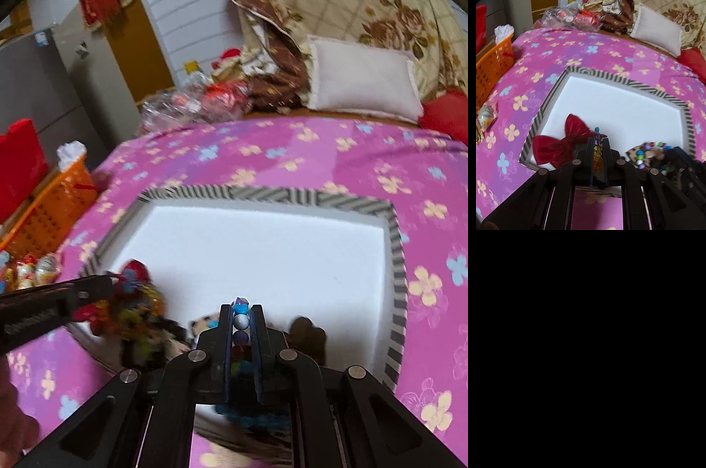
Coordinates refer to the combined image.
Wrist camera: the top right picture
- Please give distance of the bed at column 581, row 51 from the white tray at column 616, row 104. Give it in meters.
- approx 0.245 m
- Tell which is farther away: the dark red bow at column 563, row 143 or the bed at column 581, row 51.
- the bed
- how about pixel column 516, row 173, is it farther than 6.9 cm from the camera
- Yes.
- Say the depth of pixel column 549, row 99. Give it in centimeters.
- 19.4 cm from the camera.
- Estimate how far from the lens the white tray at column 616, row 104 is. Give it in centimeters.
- About 22.9 cm.
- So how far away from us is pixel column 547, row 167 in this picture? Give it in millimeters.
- The depth is 161 mm.
